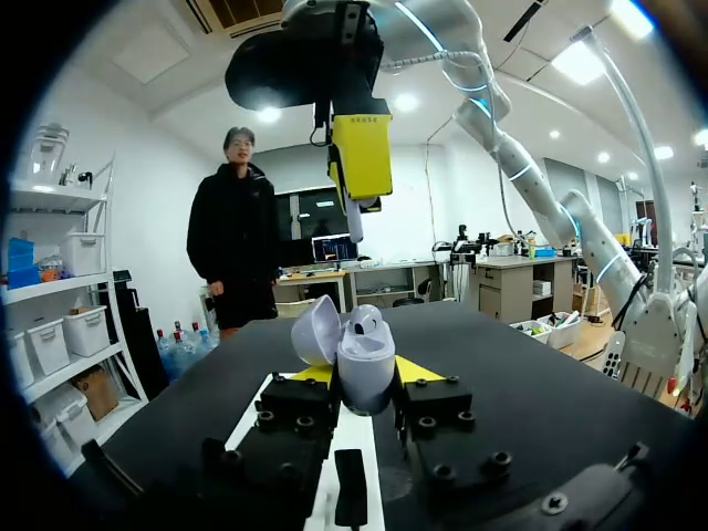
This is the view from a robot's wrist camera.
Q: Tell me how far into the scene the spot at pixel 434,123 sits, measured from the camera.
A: Approximately 241.9 centimetres.
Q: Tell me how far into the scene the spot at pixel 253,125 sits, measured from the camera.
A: Approximately 205.0 centimetres.
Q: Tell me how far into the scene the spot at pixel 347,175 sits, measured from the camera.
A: Approximately 9.6 centimetres.
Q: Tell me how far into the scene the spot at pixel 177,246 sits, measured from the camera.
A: Approximately 185.4 centimetres.
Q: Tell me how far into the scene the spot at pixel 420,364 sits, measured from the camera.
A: Approximately 35.0 centimetres.
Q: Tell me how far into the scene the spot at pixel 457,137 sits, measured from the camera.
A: Approximately 275.1 centimetres.
